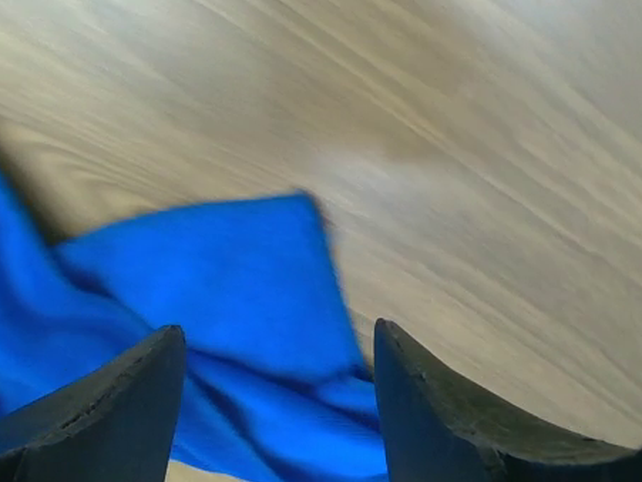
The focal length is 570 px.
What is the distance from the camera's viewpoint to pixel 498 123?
186 millimetres

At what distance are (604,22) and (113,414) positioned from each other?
0.168m

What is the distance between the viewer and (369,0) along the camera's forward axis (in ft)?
0.566

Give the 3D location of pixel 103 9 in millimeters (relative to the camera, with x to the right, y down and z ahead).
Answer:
(-71, -75, 182)

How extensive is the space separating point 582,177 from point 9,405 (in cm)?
26.1

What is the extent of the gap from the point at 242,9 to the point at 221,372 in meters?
0.146

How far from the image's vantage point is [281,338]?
236mm

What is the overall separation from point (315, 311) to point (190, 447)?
8.3 cm

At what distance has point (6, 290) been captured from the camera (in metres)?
0.226

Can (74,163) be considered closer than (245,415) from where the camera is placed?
Yes

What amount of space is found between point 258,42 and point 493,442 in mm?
148

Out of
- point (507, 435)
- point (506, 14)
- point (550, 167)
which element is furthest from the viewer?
point (550, 167)

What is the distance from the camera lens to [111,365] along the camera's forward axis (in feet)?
0.354

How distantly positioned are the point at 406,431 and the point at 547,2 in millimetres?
132

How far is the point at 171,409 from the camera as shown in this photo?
0.128 metres

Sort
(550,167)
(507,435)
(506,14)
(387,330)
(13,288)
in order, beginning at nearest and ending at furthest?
(507,435) < (387,330) < (506,14) < (550,167) < (13,288)

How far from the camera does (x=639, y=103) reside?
17.8 centimetres

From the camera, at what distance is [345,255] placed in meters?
0.218

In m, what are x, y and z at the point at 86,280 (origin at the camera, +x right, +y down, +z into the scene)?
(-0.098, 0.016, 0.230)

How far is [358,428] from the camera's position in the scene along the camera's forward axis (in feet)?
0.781

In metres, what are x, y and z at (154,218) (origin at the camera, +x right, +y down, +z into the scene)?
(-0.065, -0.008, 0.217)

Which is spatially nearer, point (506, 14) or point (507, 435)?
point (507, 435)

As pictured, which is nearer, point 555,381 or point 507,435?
point 507,435
